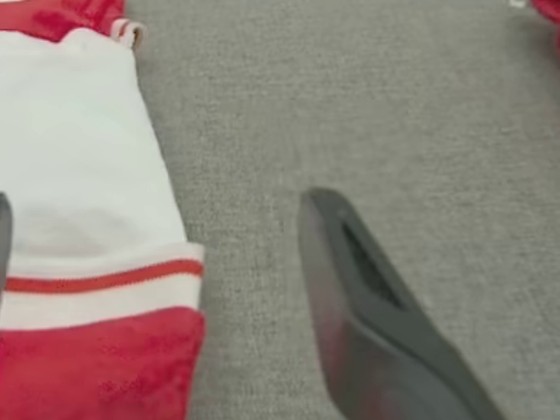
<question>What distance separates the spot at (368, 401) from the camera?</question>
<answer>Approx. 3.4 inches.</answer>
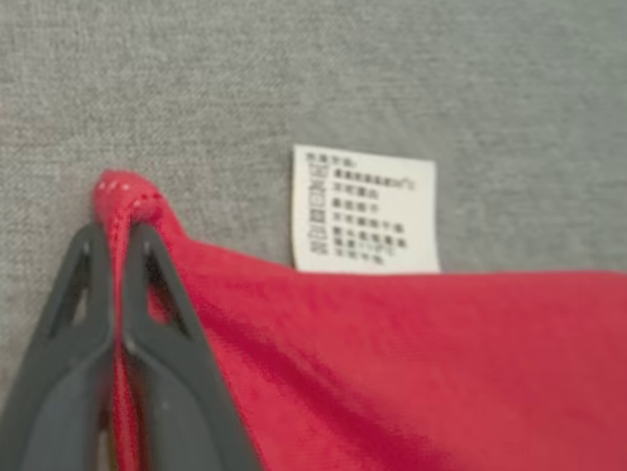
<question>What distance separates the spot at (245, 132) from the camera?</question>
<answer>Approx. 4.7 inches.</answer>
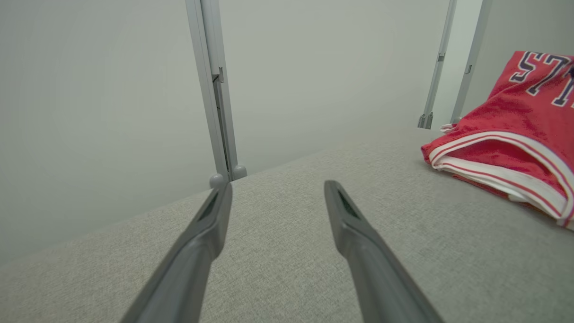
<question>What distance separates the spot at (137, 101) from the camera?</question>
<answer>Approx. 18.3 inches.</answer>
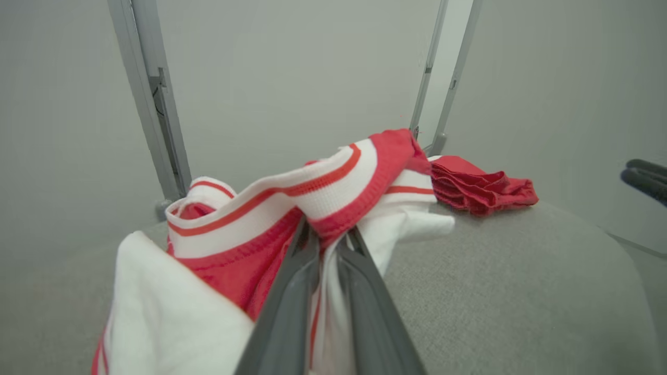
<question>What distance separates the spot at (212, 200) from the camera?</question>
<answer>Approx. 5.7 inches.</answer>
